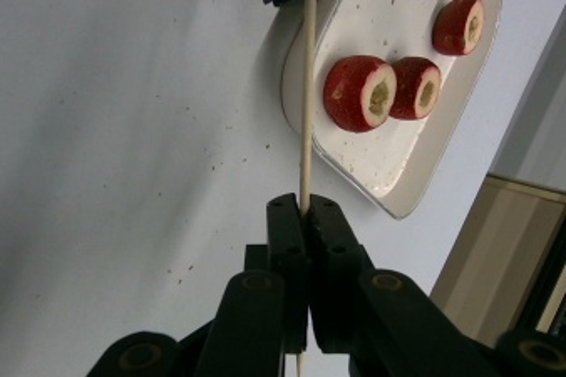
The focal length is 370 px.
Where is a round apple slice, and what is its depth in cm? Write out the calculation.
Location: (359, 84)
Endpoints: (360, 56), (360, 131)
Apparent size = 131 - 56 = 75 px
Physical size ≈ 2.9 cm
Distance from the camera = focal length * physical size / apparent size = 370 * 2.9 / 75 = 14.3 cm
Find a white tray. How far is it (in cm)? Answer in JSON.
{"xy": [385, 158], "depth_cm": 21.3}
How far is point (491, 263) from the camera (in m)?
1.123
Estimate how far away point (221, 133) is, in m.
0.126
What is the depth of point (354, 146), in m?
0.183
